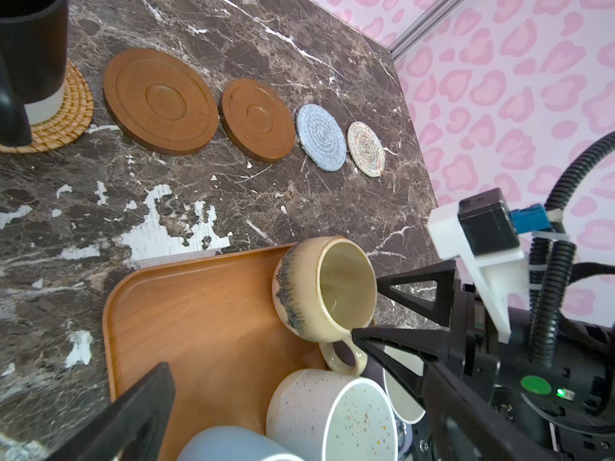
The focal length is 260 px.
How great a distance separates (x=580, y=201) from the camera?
0.54m

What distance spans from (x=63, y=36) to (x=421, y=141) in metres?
0.77

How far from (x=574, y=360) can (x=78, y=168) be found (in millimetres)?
384

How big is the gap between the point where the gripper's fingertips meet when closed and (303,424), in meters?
0.14

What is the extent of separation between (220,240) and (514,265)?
247mm

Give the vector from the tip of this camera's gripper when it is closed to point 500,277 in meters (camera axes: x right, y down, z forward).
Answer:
(0.128, -0.023, 0.077)

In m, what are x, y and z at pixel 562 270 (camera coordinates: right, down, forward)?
(0.139, 0.021, 0.148)

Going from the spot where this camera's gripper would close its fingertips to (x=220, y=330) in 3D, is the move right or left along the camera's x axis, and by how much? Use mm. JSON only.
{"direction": "left", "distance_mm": 80}

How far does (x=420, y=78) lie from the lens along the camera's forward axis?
0.73m

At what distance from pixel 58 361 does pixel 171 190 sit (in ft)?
0.50

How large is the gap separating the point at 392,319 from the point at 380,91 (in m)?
0.48

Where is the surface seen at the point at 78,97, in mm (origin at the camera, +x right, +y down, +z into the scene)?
(-202, -110, 218)

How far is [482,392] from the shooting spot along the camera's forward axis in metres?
0.17

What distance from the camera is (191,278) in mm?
243

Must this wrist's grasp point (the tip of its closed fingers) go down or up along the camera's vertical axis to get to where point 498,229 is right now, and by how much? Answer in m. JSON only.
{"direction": "up", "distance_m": 0.051}

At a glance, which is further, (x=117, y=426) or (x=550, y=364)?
(x=550, y=364)

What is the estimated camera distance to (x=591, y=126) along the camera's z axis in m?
0.52

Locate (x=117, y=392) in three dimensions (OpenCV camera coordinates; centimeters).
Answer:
(-14.4, 11.4, 18.8)

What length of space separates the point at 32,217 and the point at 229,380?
7.99 inches

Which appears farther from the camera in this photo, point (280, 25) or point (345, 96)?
point (345, 96)

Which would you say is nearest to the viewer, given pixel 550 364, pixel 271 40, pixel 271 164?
pixel 550 364

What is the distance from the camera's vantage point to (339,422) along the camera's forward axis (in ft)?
0.87

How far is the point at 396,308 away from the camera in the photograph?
43.9 centimetres

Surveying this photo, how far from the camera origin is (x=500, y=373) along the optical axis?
0.19 meters

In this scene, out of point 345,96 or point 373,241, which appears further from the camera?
point 345,96

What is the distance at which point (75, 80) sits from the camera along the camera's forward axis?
0.722 feet

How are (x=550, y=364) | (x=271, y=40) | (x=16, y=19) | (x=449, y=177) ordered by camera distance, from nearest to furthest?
(x=16, y=19) < (x=550, y=364) < (x=271, y=40) < (x=449, y=177)
